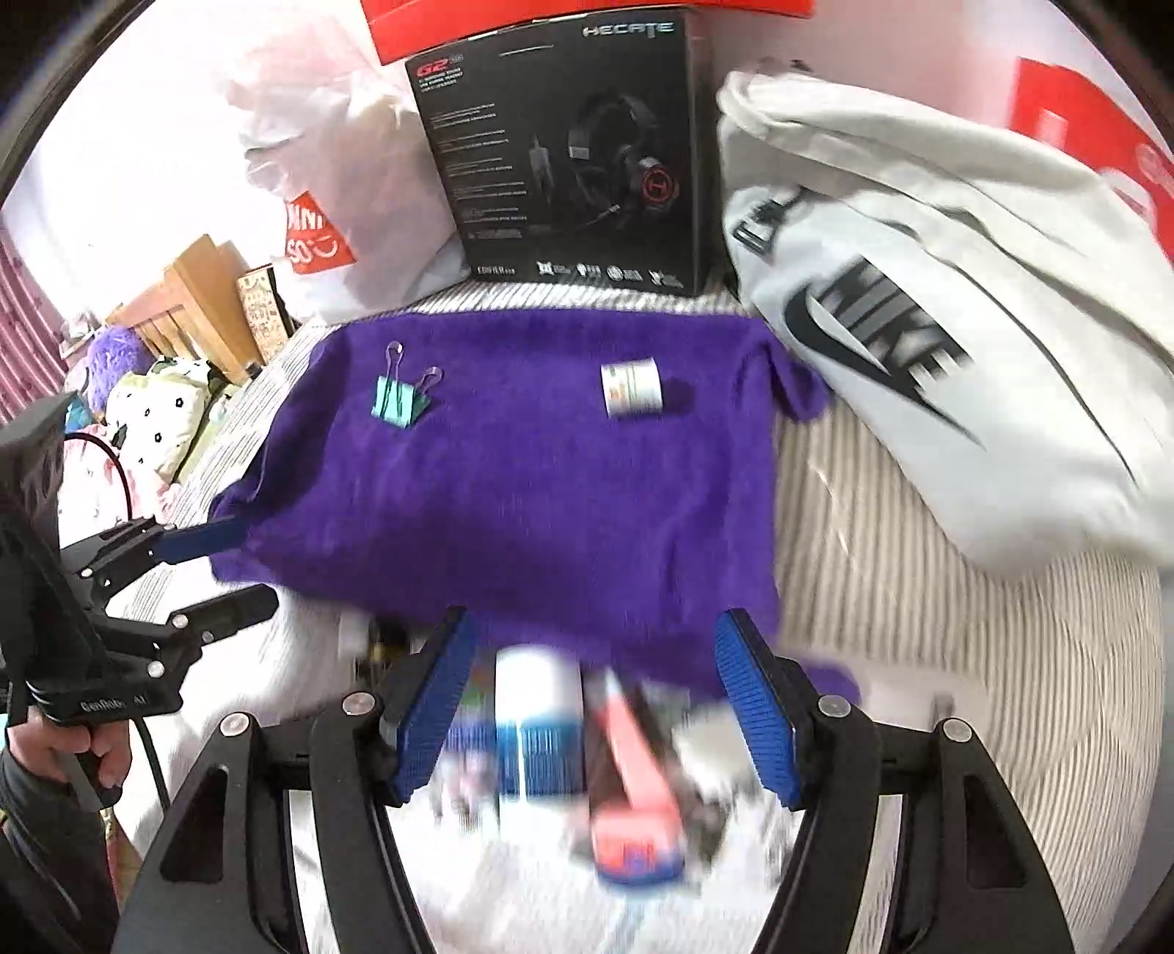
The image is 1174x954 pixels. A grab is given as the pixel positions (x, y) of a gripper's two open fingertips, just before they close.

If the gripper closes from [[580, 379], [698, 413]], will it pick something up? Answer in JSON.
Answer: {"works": true}

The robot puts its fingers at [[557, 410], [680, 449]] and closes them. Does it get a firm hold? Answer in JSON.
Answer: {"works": false, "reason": "slips"}

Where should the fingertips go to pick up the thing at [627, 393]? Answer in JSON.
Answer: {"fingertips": [[568, 409], [697, 402]]}

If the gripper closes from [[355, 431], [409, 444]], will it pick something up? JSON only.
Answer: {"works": false, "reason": "misses"}

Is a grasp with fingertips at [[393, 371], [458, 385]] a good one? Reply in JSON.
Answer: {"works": false, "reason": "misses"}

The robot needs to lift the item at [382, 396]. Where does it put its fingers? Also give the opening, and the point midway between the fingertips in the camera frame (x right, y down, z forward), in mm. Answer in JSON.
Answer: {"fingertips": [[368, 398], [438, 407]], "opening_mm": 70, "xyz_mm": [-138, -68, 293]}

